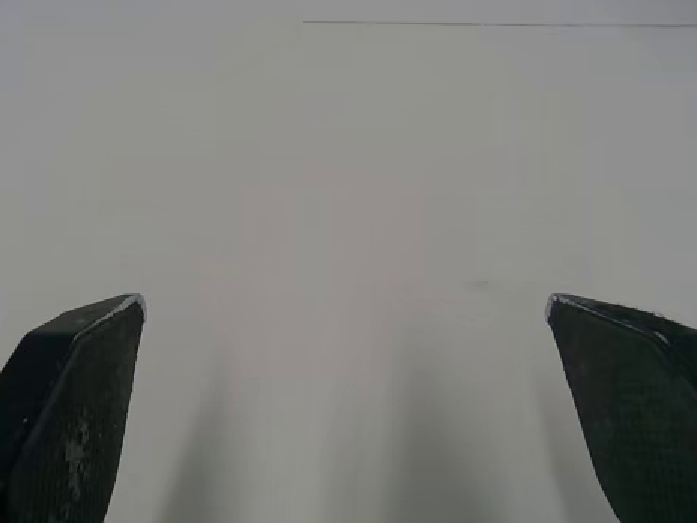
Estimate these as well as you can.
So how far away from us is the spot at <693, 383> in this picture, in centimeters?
Depth: 7.0 cm.

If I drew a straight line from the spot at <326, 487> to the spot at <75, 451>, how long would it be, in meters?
They're about 0.065 m apart.

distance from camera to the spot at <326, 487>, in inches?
I'd estimate 4.8 in.

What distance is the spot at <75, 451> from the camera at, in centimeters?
About 6.8 cm.

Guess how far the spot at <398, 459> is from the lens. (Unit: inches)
Maybe 5.0 in.

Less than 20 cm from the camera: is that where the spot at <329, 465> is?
yes

